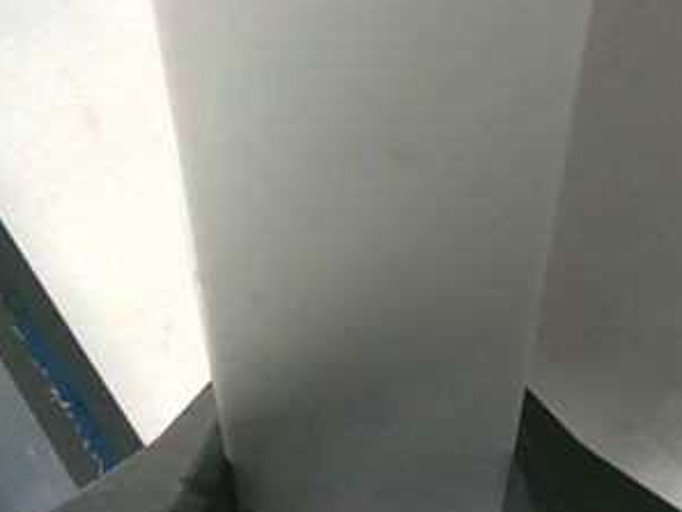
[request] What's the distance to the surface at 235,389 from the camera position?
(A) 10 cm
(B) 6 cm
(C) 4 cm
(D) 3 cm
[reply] (A) 10 cm
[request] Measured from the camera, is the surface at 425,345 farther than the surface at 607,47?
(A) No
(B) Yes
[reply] (A) No
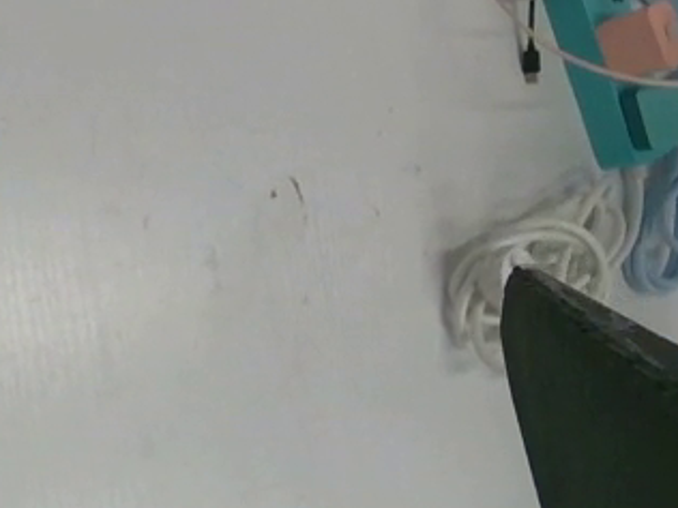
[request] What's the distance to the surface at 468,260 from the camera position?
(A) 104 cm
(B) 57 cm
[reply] (B) 57 cm
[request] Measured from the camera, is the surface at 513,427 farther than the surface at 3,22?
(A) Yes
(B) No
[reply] (A) Yes
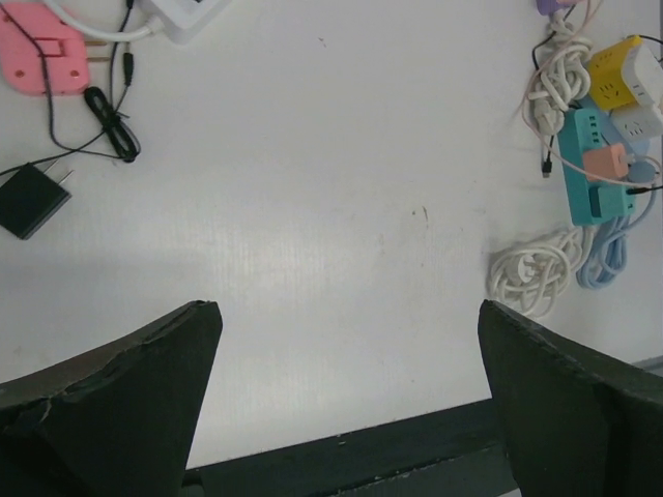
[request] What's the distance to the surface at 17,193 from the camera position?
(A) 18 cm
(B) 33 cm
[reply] (B) 33 cm
